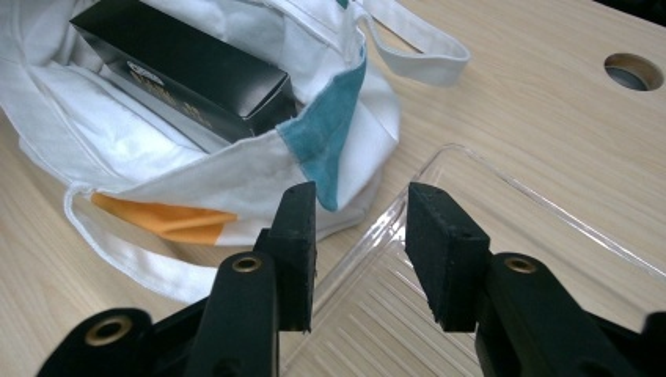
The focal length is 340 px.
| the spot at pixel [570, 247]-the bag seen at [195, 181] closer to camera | The bag seen at [195, 181]. |
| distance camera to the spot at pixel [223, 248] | 232 mm. |
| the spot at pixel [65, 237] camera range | 239 mm. |
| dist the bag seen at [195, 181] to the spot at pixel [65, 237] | 142 mm. |
